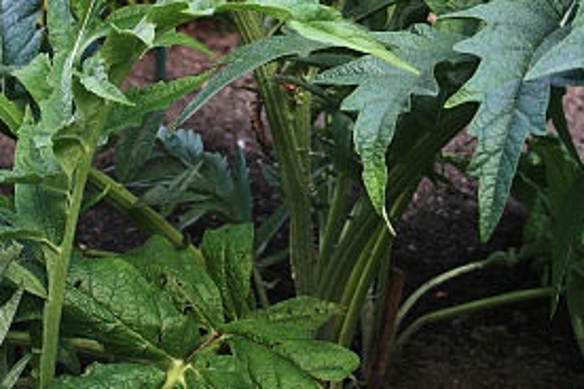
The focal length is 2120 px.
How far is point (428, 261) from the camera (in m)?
2.905
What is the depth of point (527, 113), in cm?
194.7
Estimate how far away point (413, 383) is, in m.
2.594
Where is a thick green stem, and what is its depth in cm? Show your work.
Position in the image: (288, 163)
Edges: (252, 17), (316, 292)
Apparent size = √((316 − 252)² + (292 − 17)²) = 282 px
Actual size ≈ 31.7 cm
Depth = focal length × actual size ÷ apparent size = 2120 × 31.7 ÷ 282 = 238.3 cm
